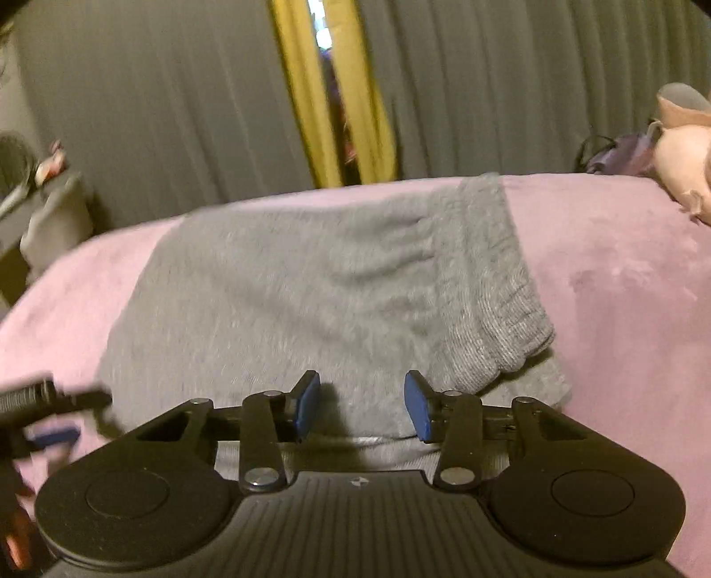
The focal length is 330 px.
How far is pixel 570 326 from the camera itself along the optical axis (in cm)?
20.8

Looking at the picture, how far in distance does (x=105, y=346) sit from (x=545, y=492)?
0.41m

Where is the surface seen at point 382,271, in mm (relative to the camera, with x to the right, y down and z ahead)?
(11, -18, 190)

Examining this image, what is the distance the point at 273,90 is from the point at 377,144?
43.4cm

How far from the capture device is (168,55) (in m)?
0.85

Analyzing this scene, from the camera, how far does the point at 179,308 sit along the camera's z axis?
0.777ft

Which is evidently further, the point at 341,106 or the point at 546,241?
the point at 341,106

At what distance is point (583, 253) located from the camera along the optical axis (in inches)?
10.35

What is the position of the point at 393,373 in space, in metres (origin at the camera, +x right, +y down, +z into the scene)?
(0.014, 0.034, 0.152)

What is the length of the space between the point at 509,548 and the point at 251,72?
1306 mm

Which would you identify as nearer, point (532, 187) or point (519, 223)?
point (519, 223)

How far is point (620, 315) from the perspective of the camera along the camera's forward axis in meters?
0.20

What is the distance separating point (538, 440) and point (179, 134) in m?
1.48

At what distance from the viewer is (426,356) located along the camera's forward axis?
153 millimetres

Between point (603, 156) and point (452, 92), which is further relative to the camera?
point (452, 92)

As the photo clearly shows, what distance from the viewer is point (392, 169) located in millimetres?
1133

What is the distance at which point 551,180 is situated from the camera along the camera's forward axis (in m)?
0.41
